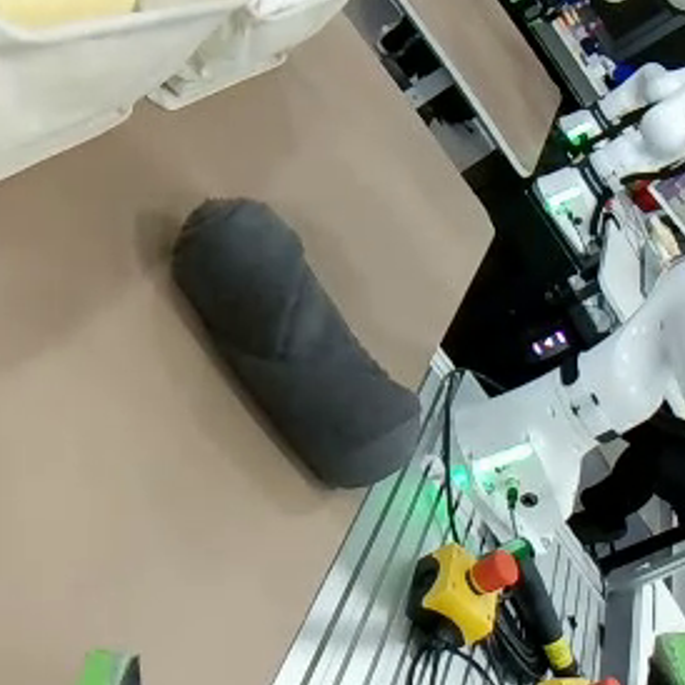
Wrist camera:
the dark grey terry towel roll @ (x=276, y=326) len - 20.8 cm
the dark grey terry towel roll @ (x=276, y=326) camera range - 55.1 cm
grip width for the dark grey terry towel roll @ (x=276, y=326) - 7.6 cm
